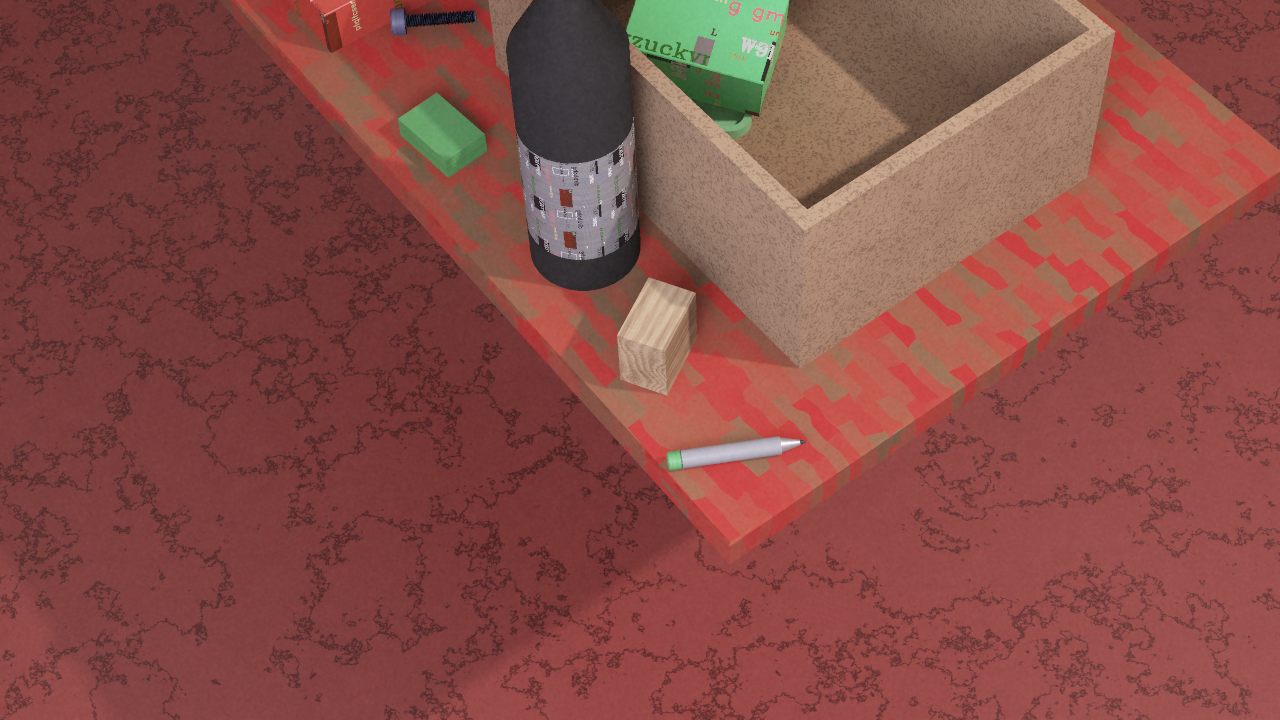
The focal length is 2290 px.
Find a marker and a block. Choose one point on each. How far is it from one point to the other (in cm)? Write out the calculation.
Marker: pixel (730, 452), depth: about 168.6 cm
Block: pixel (442, 135), depth: about 186.1 cm
Gap in the image plane: about 33.9 cm
Depth gap = 186.1 - 168.6 = 17.5 cm
Straight-line distance = sqrt(gap in the image plane^2 + depth gap^2) = sqrt(33.9^2 + 17.5^2) = 38.2 cm
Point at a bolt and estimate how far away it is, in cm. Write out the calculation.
Position in the image: (426, 19)
Edge pixels: (391, 21), (476, 21)
Apparent size = 476 - 391 = 85 px
Physical size: about 7.2 cm
Depth = focal length * physical size / apparent size = 2290 * 7.2 / 85 = 194.0 cm
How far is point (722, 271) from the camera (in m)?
1.765
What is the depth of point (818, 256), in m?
1.641
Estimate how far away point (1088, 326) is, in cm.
253.4
